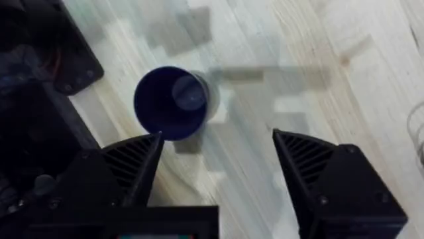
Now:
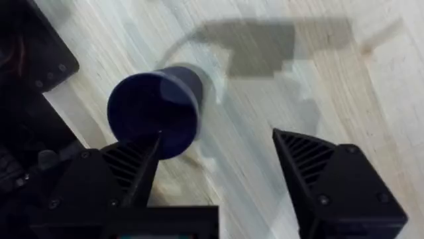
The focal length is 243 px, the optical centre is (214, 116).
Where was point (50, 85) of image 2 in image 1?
[77, 89]
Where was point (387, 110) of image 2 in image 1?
[366, 112]
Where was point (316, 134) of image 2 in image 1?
[310, 134]
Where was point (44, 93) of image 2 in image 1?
[69, 97]
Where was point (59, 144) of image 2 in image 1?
[57, 169]
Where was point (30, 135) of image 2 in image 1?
[30, 160]
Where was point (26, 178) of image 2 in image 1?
[20, 204]
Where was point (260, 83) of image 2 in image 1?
[257, 88]
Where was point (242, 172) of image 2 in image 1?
[242, 170]
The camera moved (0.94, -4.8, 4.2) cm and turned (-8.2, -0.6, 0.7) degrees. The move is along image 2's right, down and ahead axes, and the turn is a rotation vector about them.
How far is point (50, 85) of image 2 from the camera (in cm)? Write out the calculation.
Match in image 1: (77, 89)
Lens distortion: small
With the camera's turn undone = (77, 89) rotated by (8.2, 0.6, -0.7) degrees = (76, 55)
Shift in y = 55 - 85 = -30 px
Pixels from centre = 55 - 116 = -61 px
Depth = (focal length * move down - pixels from centre * move ahead) / shift = (243 * (-4.8) - (-61) * 4.2) / (-30) = (-1166.4 - (-256.2)) / (-30) = -910.2 / (-30) = 30.3 cm
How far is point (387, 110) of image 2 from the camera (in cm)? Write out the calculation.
Match in image 1: (366, 112)
Lens distortion: small
With the camera's turn undone = (366, 112) rotated by (8.2, 0.6, -0.7) degrees = (371, 75)
Shift in y = 75 - 110 = -35 px
Pixels from centre = 75 - 116 = -41 px
Depth = (focal length * move down - pixels from centre * move ahead) / shift = (243 * (-4.8) - (-41) * 4.2) / (-35) = (-1166.4 - (-172.2)) / (-35) = -994.2 / (-35) = 28.4 cm
